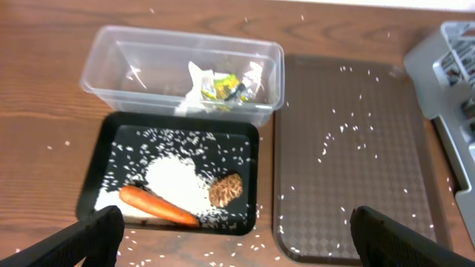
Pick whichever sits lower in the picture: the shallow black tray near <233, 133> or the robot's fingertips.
The robot's fingertips
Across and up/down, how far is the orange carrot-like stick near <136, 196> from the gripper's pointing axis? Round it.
Left by 16 centimeters; down by 18 centimeters
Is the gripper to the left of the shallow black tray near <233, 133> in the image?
Nope
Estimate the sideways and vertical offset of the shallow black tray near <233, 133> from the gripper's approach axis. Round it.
Left by 1 centimeter; down by 13 centimeters
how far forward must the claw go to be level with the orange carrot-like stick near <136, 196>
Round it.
22 centimeters
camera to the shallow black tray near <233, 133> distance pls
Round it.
46 centimeters
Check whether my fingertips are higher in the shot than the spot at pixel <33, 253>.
Yep
